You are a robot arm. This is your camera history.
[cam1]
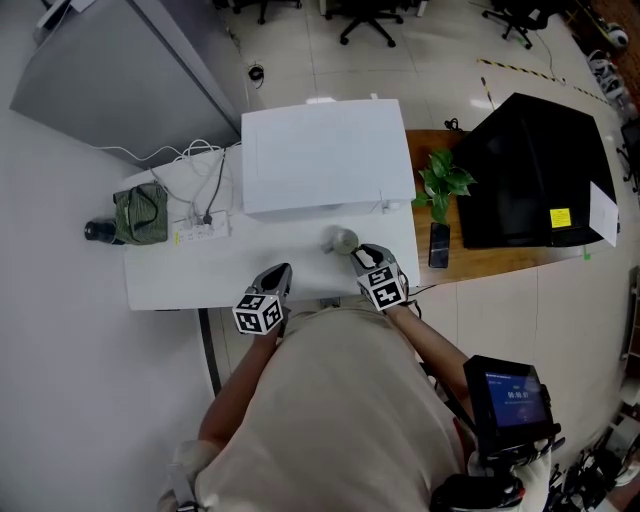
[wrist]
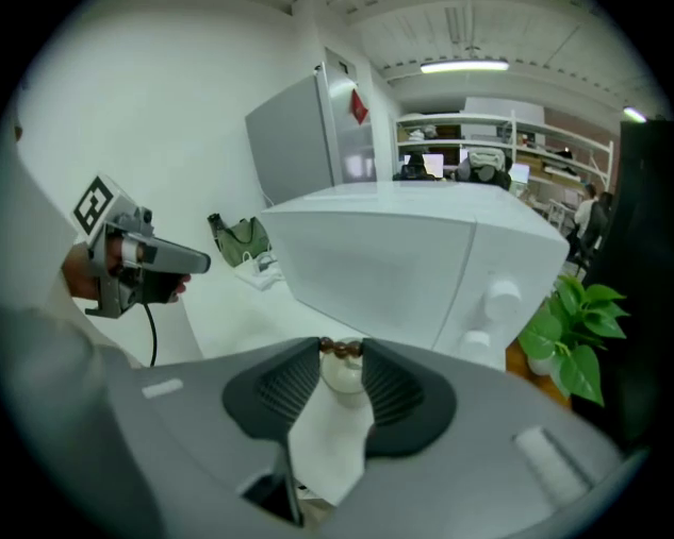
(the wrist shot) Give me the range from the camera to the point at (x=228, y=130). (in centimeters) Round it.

Close to 61cm.

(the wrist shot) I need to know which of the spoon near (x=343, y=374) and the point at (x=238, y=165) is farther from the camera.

The point at (x=238, y=165) is further away.

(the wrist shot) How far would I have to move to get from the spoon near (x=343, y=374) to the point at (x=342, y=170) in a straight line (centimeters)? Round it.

Around 67cm, point to point.

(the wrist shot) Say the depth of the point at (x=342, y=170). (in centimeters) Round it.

I'd estimate 59cm.

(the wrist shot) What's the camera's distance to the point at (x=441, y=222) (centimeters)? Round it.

Roughly 13cm.

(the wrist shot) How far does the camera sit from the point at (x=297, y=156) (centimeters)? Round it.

Roughly 63cm from the viewpoint.

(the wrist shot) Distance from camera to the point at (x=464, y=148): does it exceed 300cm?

no

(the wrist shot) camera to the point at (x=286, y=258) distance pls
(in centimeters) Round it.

It's about 34cm away.

